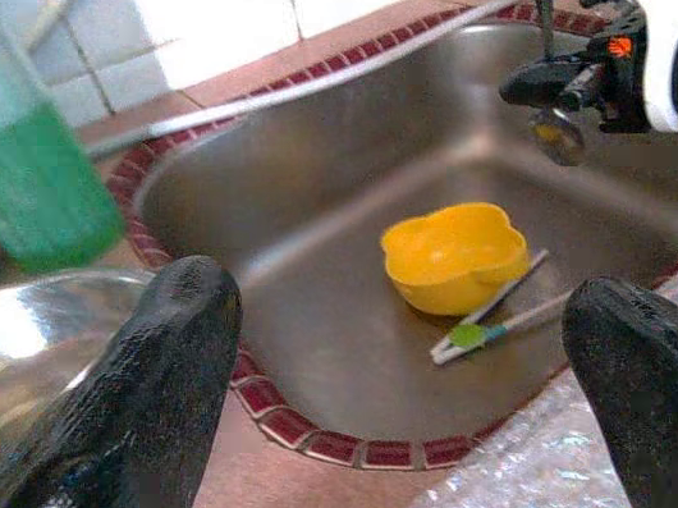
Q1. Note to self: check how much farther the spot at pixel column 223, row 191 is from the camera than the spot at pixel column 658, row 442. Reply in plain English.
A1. 36 cm farther.

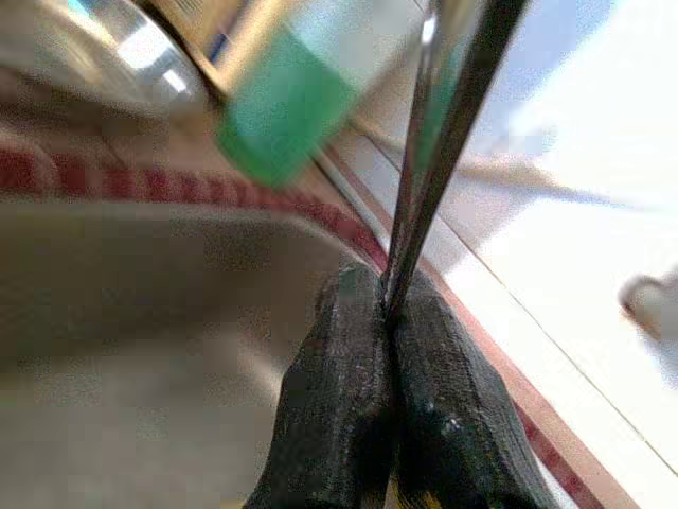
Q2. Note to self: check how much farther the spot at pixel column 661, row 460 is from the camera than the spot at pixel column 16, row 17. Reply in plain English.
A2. 10 cm farther.

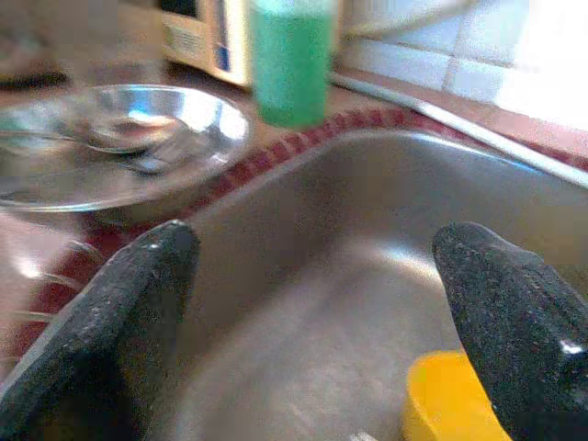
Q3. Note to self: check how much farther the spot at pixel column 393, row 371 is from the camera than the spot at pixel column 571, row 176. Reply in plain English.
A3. 4 cm farther.

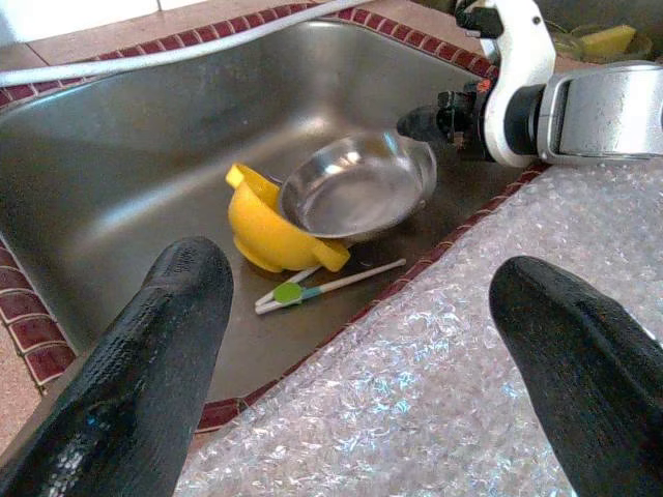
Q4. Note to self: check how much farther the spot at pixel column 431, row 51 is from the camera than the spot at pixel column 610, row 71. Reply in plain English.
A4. 20 cm farther.

